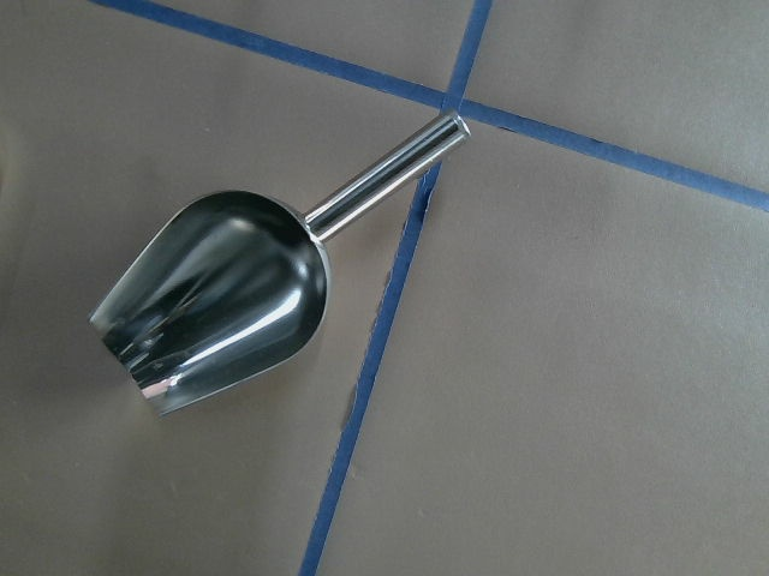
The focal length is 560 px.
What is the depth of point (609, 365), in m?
0.338
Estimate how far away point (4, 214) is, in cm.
32.9
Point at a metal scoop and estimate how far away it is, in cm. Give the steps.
Location: (222, 299)
Edges: (127, 367), (455, 114)
Apparent span = sqrt((455 - 127)^2 + (367 - 114)^2) = 414 px
Physical span: about 22.9 cm
Distance = focal length * physical span / apparent span = 560 * 22.9 / 414 = 31.0 cm
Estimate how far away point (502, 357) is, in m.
0.338
